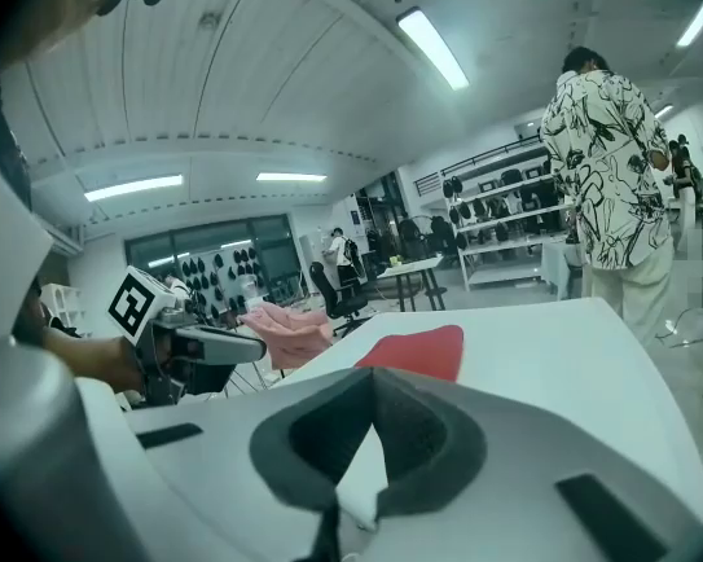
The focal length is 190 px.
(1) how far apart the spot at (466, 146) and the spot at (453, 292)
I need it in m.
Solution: 7.38 metres.
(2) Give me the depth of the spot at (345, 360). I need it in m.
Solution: 0.55 metres.
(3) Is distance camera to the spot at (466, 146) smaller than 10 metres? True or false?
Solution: True.
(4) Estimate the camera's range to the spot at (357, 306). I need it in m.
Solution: 2.61 metres.
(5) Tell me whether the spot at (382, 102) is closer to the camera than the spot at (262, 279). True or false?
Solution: True.
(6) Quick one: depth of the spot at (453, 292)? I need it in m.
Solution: 3.05 metres.
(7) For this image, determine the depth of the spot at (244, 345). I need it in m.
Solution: 0.22 metres.
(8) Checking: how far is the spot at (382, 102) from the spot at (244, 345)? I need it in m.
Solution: 2.93 metres.
